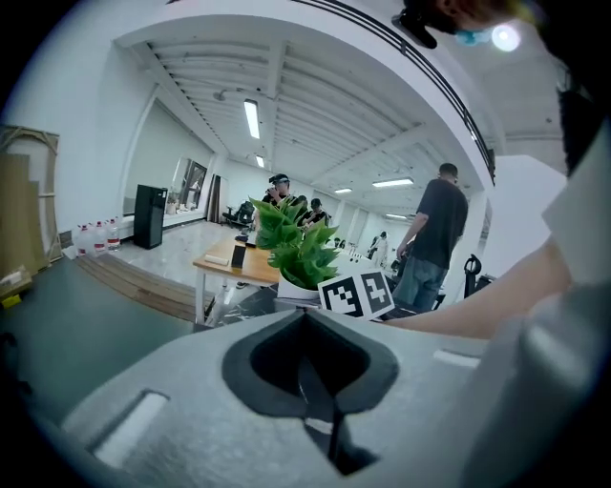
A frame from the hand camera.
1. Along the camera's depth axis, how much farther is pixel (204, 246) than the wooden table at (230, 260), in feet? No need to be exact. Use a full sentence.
In this image, pixel (204, 246) is behind the wooden table at (230, 260) by roughly 6 ft.
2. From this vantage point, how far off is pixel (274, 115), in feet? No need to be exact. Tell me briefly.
Measured from the camera, pixel (274, 115) is 7 ft away.
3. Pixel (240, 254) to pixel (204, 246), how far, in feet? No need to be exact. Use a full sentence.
The segment joining pixel (240, 254) and pixel (204, 246) has a length of 8 ft.
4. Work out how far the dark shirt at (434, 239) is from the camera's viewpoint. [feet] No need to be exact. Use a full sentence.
From the look of it, the dark shirt at (434, 239) is 3 ft from the camera.
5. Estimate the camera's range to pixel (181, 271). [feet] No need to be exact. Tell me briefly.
The z-distance from the camera to pixel (181, 271) is 6 ft.
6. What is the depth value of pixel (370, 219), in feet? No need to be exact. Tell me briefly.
The distance from the camera to pixel (370, 219) is 17 ft.
